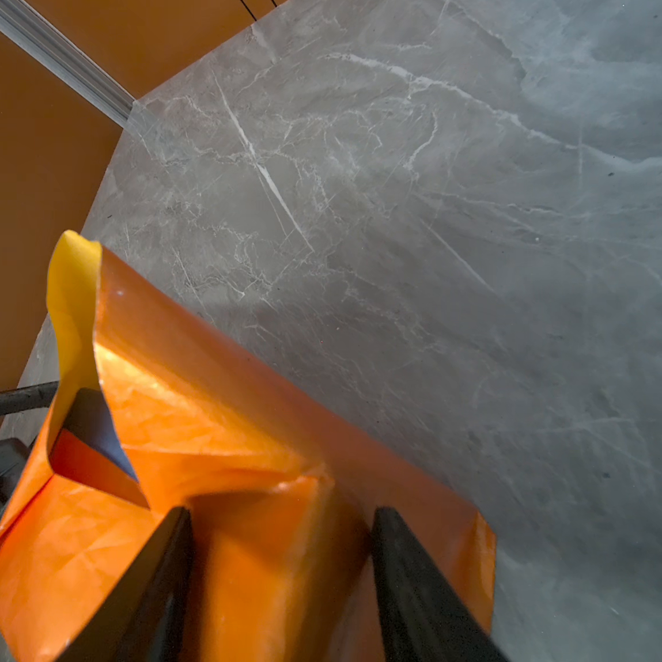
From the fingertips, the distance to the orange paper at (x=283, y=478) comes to 0.8 inches.
